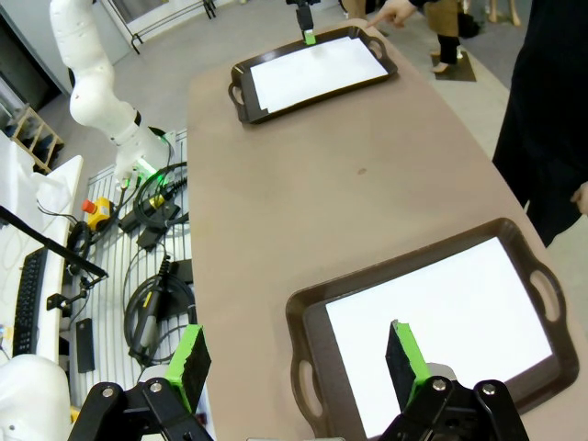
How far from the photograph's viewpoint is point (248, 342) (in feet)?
1.660

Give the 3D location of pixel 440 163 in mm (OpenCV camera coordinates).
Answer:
(272, -122, 569)

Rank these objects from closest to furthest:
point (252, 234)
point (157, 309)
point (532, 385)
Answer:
point (532, 385), point (252, 234), point (157, 309)

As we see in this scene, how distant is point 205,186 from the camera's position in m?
0.699

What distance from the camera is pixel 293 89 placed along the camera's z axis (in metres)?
0.776

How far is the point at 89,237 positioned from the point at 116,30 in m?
4.245

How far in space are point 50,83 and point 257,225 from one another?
552.4 cm

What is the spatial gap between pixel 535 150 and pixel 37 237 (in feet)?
3.732

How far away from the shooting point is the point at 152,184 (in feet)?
3.065

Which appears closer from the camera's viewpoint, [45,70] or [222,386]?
[222,386]

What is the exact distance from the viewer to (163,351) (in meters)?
0.694

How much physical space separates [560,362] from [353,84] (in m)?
0.687

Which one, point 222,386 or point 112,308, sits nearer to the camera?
point 222,386

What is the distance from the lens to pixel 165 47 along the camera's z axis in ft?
11.450

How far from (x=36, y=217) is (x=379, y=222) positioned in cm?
112.1

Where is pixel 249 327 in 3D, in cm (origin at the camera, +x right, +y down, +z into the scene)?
(-7.3, 15.9, 51.7)

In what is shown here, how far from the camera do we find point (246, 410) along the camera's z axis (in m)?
0.451

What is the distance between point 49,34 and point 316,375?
16.424ft

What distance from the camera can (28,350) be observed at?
26.90 inches

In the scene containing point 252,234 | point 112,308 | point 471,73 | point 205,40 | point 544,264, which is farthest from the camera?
point 205,40

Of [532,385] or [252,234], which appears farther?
[252,234]

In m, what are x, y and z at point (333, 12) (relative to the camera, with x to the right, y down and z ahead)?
(0.381, -2.157, 2.785)

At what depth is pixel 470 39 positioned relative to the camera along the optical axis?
2047 mm
